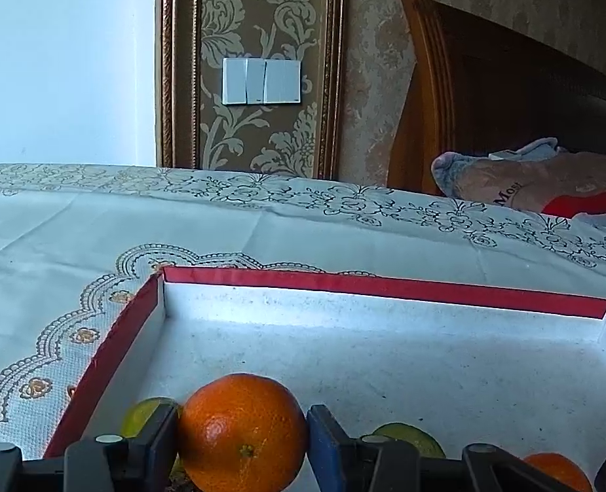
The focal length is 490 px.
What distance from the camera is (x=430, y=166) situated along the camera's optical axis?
1.172 meters

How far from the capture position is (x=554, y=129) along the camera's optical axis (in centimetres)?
159.8

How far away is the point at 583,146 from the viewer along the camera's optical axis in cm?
180.7

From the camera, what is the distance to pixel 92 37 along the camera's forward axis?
0.735 metres

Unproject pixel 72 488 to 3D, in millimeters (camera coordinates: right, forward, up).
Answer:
(-40, 71, -42)

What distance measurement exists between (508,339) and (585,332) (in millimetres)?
67

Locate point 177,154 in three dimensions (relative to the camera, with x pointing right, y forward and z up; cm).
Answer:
(-22.3, 86.1, 17.0)

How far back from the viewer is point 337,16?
3.194 feet

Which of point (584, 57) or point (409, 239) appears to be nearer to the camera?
point (409, 239)

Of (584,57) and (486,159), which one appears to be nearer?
(486,159)

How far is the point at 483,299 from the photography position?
0.298 m

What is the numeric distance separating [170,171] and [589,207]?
1.037 metres

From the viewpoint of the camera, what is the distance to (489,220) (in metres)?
0.549

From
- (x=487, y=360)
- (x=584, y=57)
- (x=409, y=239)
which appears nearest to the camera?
(x=487, y=360)

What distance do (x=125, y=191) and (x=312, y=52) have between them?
0.605 m

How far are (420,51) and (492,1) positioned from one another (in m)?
0.504

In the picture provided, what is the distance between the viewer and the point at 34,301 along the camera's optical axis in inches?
11.64

